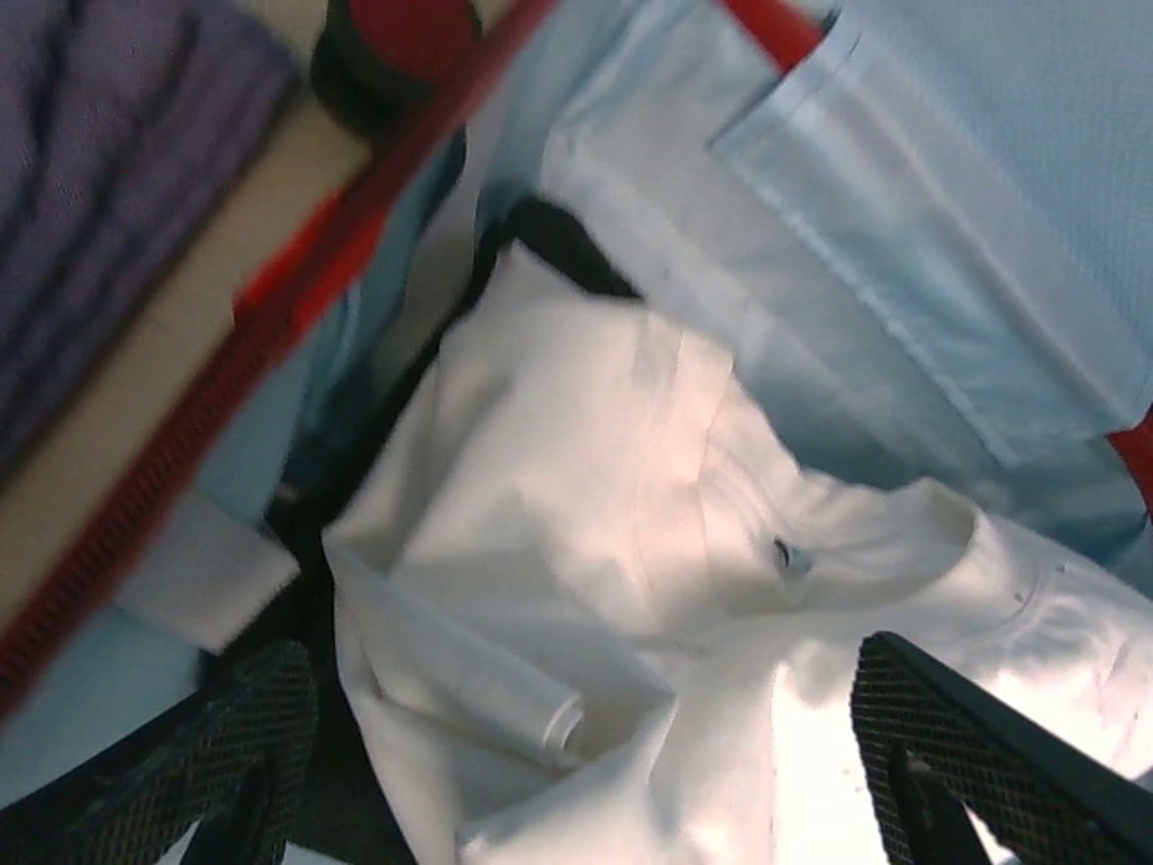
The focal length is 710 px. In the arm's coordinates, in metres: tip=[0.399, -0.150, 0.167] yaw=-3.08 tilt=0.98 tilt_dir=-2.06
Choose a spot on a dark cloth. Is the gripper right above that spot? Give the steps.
Dark cloth: pixel (137, 103)
Spot straight below the gripper: (361, 672)
Error right in the image: about -0.067 m
Error up in the image: about 0.168 m
Image right, in the arm's axes = (cos(yaw), sin(yaw)) = (cos(-3.08), sin(-3.08)) = (-0.998, -0.062)
Image up, in the arm's axes = (-sin(yaw), cos(yaw)) = (0.062, -0.998)
Move = error right * image right + error up * image up = -0.067 * (-0.998, -0.062) + 0.168 * (0.062, -0.998) = (0.077, -0.164) m
Target = tip + move = (0.399, -0.150) + (0.077, -0.164) = (0.476, -0.314) m
Length of the move = sqrt(0.077^2 + (-0.164)^2) = 0.181 m
Lined up (within 0.02 m)? 0.181 >= 0.02, so no
